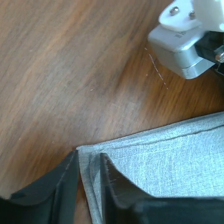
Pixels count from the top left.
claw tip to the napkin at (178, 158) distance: 9.1 centimeters
